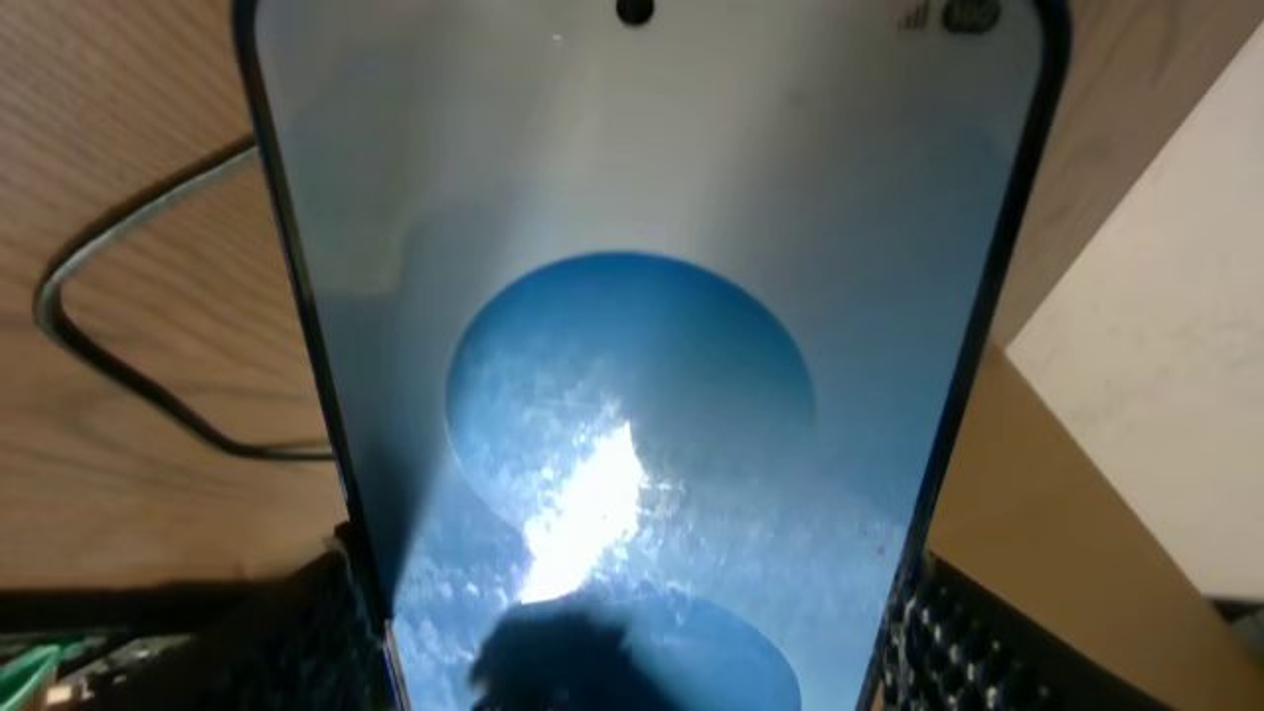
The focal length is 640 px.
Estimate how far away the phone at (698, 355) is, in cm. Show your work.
Actual size ≈ 7.7 cm
Opposite edges: (313, 355), (978, 355)
Size in the image = 978 - 313 = 665 px
Depth = focal length * actual size / size in the image = 640 * 7.7 / 665 = 7.4 cm
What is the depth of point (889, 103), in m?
0.06
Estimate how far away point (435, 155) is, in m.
0.07
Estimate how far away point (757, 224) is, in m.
0.07
